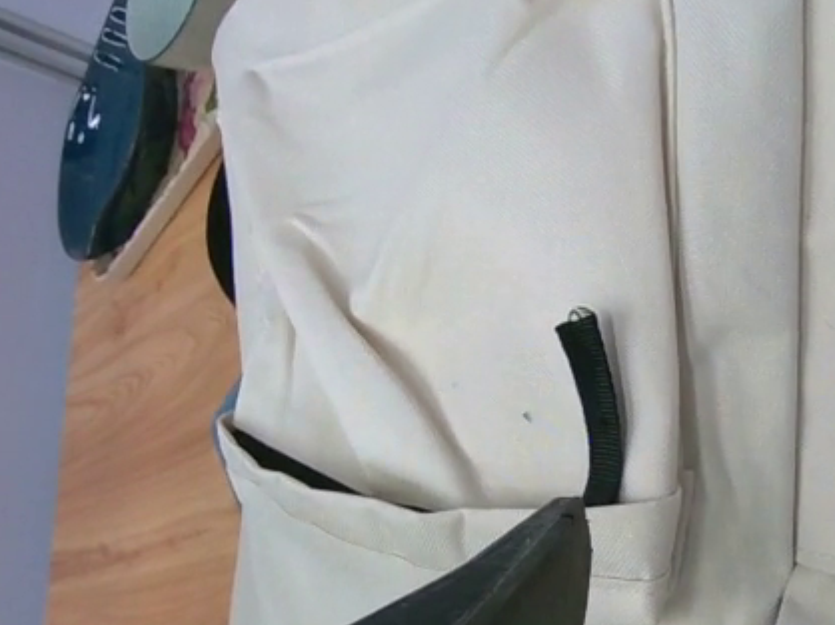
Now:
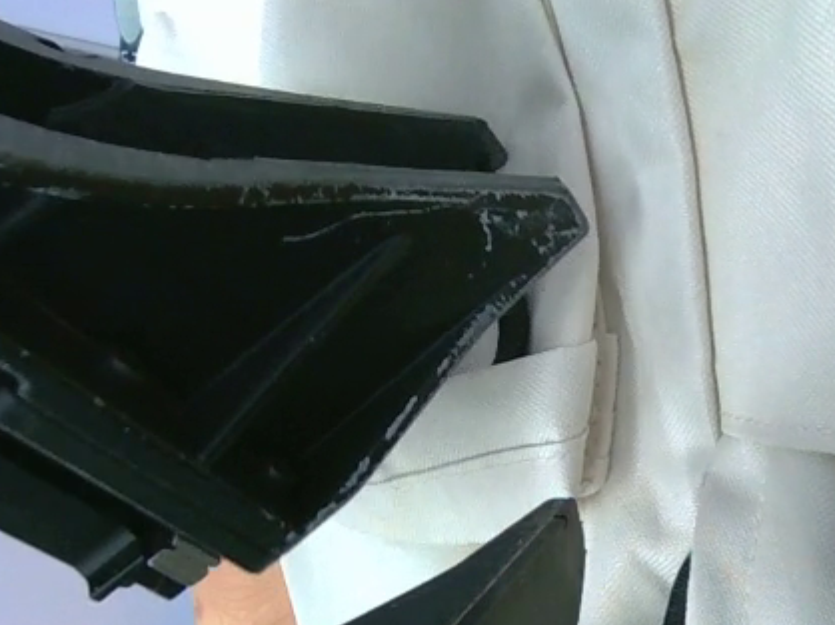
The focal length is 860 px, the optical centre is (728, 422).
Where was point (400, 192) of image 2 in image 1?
moved
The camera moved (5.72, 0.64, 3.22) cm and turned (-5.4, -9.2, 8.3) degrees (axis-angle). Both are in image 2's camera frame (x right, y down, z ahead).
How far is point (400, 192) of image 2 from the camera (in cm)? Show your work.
In image 1: it moved, so can't triangulate
Estimated depth ~ 14.1 cm
